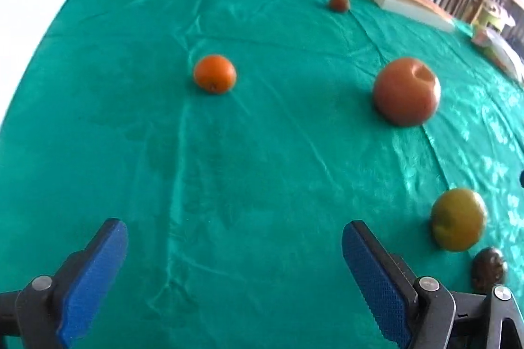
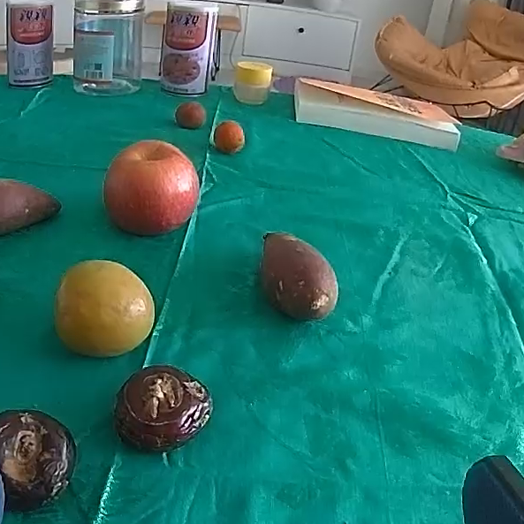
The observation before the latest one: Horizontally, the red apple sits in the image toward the right.
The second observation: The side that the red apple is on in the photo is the left.
